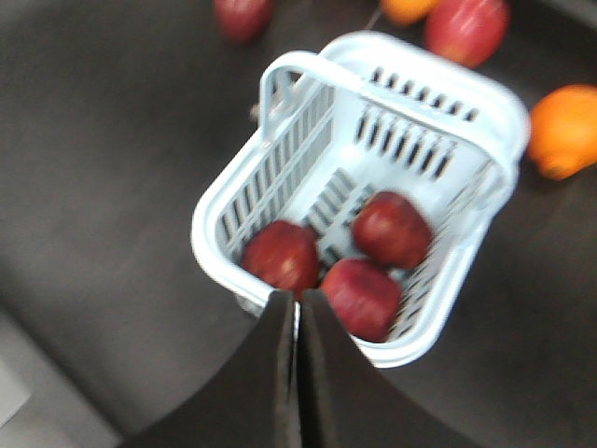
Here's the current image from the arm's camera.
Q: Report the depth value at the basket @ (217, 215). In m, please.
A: It's roughly 0.359 metres from the lens.
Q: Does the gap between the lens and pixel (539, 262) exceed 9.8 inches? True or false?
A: true
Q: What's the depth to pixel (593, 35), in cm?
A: Roughly 59.4 centimetres from the viewpoint.
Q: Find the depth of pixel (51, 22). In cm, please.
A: The depth is 64.8 centimetres.
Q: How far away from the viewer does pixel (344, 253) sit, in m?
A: Roughly 0.499 metres.
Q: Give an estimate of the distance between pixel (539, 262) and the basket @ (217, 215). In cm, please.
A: Roughly 36.2 centimetres in a straight line.
